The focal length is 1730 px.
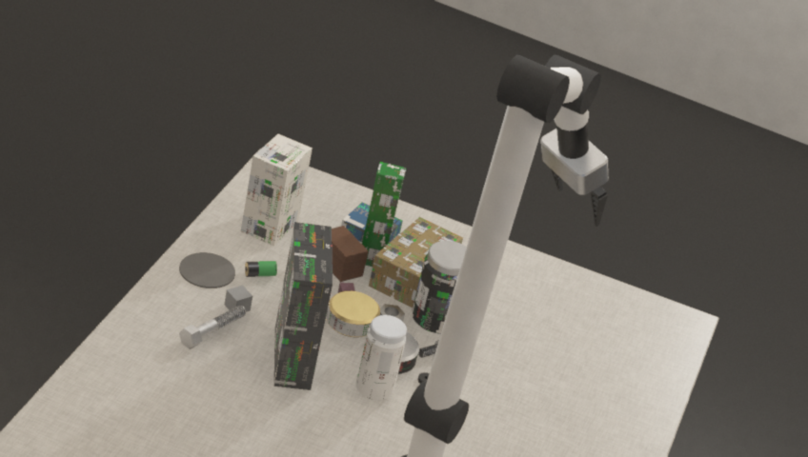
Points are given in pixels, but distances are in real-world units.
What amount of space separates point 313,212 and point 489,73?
2264 mm

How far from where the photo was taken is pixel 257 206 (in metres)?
2.934

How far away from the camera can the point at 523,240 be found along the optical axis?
179.05 inches

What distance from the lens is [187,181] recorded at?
447.9cm

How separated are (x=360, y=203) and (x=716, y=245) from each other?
1883mm

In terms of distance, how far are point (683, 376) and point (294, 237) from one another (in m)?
0.718

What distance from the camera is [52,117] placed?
181.24 inches

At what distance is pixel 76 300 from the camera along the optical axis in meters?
4.002

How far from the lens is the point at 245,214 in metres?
2.954

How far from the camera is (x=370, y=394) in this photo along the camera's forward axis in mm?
2670

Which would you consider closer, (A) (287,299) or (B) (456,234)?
(A) (287,299)

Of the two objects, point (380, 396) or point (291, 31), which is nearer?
point (380, 396)

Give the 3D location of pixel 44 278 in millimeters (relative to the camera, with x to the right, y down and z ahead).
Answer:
(-842, 117, 4045)

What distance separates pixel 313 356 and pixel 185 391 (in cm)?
20.0

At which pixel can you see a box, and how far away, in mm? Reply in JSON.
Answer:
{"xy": [275, 189], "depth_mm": 2901}

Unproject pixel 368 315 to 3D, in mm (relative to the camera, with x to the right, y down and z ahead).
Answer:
(-58, 141, 2796)

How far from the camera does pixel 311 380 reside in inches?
104.71

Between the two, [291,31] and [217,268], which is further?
[291,31]
